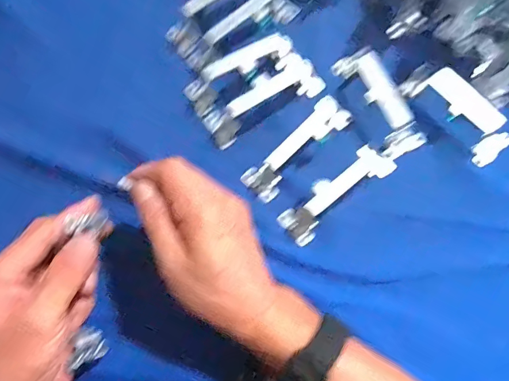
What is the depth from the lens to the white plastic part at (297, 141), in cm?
36.1
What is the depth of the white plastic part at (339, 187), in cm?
35.1
